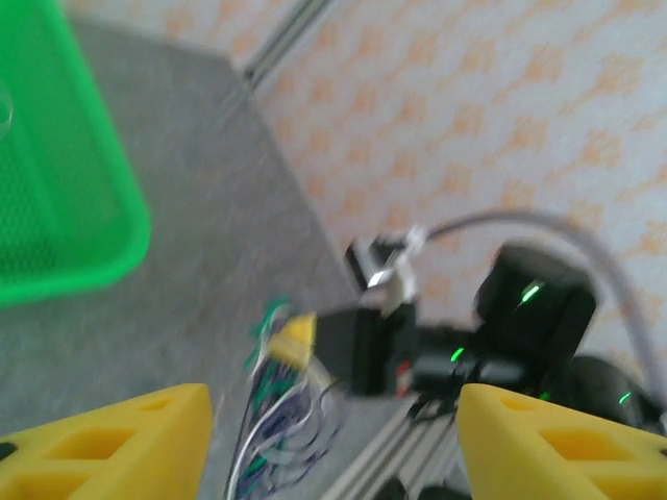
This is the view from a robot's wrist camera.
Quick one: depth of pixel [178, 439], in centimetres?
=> 7.7 centimetres
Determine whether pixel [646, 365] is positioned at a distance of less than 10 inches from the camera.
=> no
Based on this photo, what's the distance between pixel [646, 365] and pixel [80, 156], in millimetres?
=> 736 millimetres
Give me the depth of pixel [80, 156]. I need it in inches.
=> 15.1 inches
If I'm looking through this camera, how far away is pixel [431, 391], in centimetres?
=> 28.9 centimetres
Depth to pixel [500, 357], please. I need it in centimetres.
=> 28.4 centimetres
